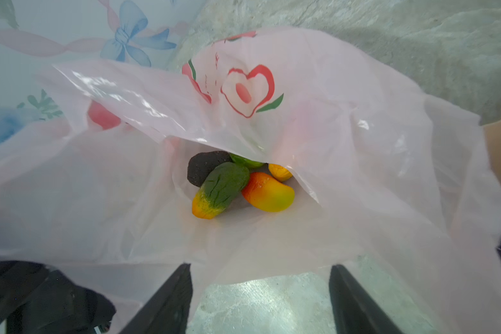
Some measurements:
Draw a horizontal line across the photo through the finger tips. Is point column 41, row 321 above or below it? In the photo, point column 41, row 321 is below the finger tips.
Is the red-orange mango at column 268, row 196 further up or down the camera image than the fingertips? The red-orange mango at column 268, row 196 is further up in the camera image.
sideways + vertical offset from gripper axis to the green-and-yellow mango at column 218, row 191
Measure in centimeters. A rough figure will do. Shift 6 centimeters to the left and 7 centimeters down.
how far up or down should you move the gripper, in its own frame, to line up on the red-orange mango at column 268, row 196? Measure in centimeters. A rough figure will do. The up/down offset of the red-orange mango at column 268, row 196 from the tool axis, in the gripper frame, is 8 centimeters down.
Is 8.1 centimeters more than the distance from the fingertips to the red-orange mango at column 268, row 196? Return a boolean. false
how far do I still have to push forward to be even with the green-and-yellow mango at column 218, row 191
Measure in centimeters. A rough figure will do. Something like 16 centimeters.
